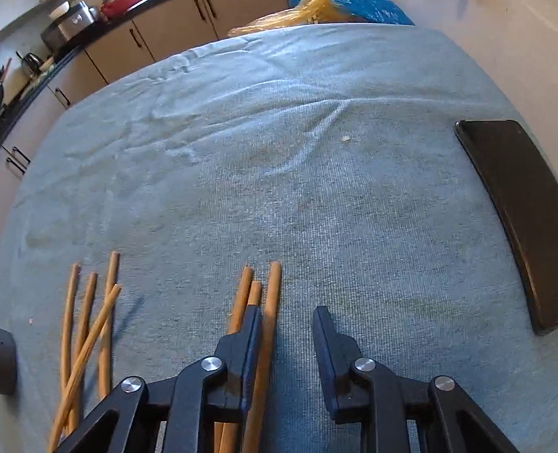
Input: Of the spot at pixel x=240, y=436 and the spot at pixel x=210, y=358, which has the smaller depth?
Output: The spot at pixel x=210, y=358
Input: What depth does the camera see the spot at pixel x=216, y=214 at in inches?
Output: 7 in
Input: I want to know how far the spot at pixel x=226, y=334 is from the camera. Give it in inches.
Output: 5 in
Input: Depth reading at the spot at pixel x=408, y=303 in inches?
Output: 5 in
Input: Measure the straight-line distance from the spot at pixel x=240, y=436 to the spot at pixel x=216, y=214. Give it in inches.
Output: 5 in
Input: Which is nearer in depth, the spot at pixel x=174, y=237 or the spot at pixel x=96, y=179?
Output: The spot at pixel x=174, y=237
